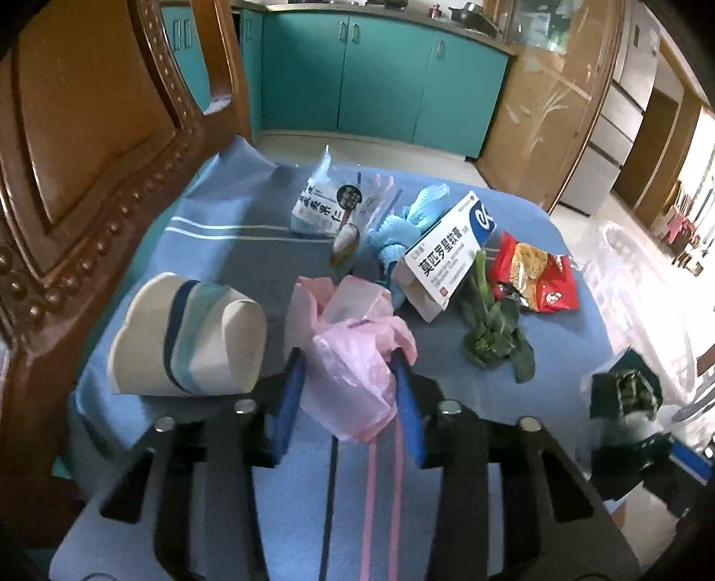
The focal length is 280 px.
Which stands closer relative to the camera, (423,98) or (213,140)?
(213,140)

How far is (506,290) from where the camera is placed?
0.632 ft

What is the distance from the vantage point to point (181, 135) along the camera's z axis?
15.4 cm

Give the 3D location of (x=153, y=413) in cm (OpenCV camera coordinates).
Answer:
(-11.7, 7.6, 12.3)

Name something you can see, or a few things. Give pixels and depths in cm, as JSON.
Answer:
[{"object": "crumpled pink plastic bag", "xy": [353, 353], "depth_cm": 10.3}, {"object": "blue cloth", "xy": [241, 250], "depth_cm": 21.3}]

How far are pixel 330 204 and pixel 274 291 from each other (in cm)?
7.2

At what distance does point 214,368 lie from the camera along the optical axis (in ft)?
0.365

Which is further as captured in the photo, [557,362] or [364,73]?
[364,73]

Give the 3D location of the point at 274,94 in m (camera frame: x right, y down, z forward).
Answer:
(-0.377, -1.016, 1.140)

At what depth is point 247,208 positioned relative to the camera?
0.814 ft

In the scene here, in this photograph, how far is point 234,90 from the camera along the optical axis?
8.34 inches

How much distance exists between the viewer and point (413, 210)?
0.730 feet

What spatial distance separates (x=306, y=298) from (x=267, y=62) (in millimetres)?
1478

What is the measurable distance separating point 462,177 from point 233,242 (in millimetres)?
1401

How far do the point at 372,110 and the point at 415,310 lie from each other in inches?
55.61

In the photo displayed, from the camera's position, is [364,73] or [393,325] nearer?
[393,325]

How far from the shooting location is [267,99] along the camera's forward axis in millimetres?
1164

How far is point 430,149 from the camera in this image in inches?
55.10
